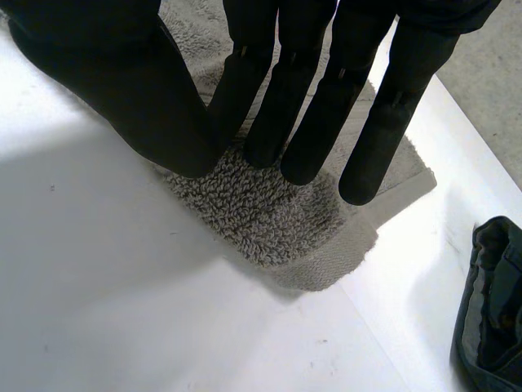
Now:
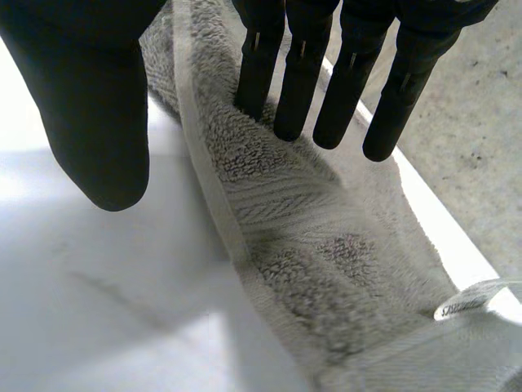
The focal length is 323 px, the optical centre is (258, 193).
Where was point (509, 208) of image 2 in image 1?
[486, 66]
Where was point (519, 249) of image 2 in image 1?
[490, 100]
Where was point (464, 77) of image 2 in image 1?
out of view
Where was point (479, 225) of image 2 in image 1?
[461, 84]
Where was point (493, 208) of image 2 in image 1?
[473, 67]
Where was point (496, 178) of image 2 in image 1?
[478, 39]
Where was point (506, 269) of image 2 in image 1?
[478, 118]
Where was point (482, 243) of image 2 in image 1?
[461, 99]
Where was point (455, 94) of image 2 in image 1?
out of view
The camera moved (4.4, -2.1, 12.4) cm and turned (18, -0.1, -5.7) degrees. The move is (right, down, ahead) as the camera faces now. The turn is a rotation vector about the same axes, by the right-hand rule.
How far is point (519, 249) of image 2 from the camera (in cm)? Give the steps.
In image 1: (490, 100)
Lens distortion: small
Corrected for the turn = (490, 100) rotated by (-18, 0.1, 5.7) degrees = (487, 226)
Disparity in x = 487 - 519 = -32 px
Pixels from centre = 487 - 258 = 229 px
Depth = (focal length * move right - pixels from centre * move ahead) / disparity = (323 * 4.4 - 229 * 12.4) / (-32) = (1421.2 - 2839.6) / (-32) = -1418.4 / (-32) = 44.3 cm
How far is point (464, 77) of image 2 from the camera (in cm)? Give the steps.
In image 1: out of view, so can't triangulate
Depth by eye ≈ 46.4 cm
